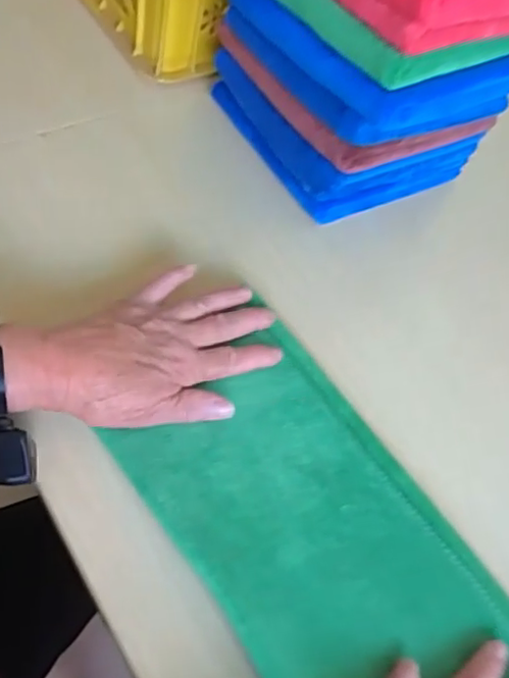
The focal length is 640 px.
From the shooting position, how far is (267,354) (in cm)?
44.9

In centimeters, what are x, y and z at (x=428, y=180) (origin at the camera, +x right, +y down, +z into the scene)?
(15.2, -13.7, 61.6)

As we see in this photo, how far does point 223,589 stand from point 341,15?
14.80 inches

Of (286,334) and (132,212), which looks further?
(132,212)

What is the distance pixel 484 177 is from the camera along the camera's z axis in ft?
2.062

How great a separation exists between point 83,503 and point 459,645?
23.6cm

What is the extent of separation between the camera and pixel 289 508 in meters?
0.395

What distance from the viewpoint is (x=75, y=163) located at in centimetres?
57.0

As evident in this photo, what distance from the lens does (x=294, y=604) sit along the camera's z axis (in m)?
0.358

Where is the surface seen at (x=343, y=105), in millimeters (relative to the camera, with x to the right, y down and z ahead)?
(57, -156, 468)

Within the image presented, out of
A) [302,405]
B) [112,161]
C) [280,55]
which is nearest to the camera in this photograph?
[302,405]

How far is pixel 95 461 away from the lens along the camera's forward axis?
0.382 metres

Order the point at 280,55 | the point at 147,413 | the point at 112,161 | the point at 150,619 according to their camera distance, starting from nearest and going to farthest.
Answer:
the point at 150,619 → the point at 147,413 → the point at 280,55 → the point at 112,161

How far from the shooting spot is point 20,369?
1.151 feet

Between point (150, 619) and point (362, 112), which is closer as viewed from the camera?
point (150, 619)

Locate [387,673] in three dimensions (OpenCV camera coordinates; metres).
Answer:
(0.073, 0.186, 0.347)

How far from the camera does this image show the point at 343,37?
462 mm

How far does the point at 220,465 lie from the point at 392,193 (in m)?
0.312

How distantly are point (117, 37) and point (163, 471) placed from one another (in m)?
0.478

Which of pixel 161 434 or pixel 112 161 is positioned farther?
pixel 112 161

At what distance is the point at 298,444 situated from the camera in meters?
0.424

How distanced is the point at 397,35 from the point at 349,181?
113 millimetres

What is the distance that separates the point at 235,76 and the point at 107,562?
42.1 cm
